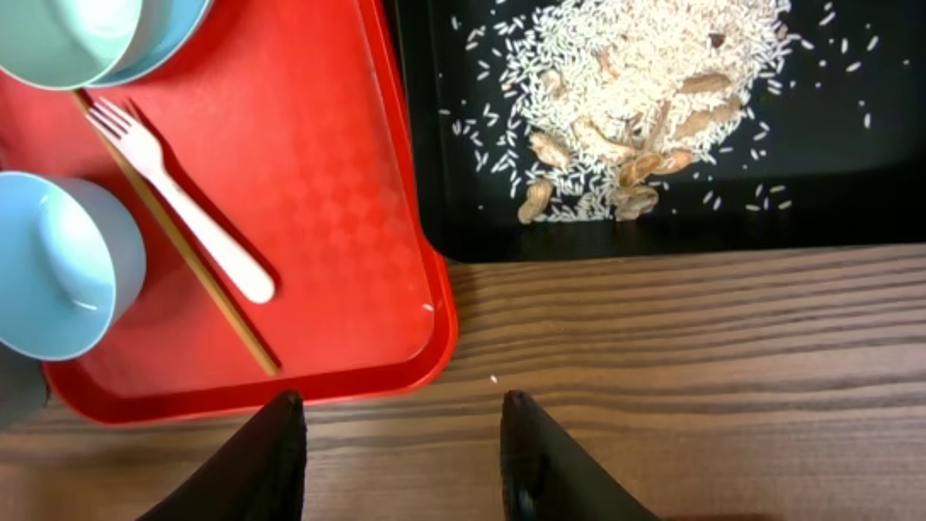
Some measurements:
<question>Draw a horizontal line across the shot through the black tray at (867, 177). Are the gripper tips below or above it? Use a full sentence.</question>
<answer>The gripper tips appear below the black tray at (867, 177) in the shot.</answer>
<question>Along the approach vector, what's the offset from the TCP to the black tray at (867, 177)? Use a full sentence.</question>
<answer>The along-axis distance from the fingertips to the black tray at (867, 177) works out to 0.180 m.</answer>
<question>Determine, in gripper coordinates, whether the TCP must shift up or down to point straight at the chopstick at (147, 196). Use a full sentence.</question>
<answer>In the end effector's frame, the vertical direction toward the chopstick at (147, 196) is down.</answer>
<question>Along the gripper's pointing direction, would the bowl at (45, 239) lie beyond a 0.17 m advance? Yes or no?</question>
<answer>yes</answer>
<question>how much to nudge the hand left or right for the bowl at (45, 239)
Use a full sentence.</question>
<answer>To line the gripper up with the bowl at (45, 239), it needs to move 0.245 m to the left.</answer>
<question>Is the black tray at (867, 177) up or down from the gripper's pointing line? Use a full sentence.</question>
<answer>In the gripper's frame, the vertical direction toward the black tray at (867, 177) is down.</answer>
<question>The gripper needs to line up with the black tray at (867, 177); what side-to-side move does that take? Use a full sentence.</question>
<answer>The off-center distance of the black tray at (867, 177) from the gripper centerline is 0.226 m to the right.</answer>
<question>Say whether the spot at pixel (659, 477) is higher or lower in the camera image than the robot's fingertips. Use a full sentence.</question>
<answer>In the camera image, the spot at pixel (659, 477) appears lower than the robot's fingertips.</answer>
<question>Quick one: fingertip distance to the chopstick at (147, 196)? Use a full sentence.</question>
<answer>The chopstick at (147, 196) is located 0.304 m from the end effector's fingertips.</answer>
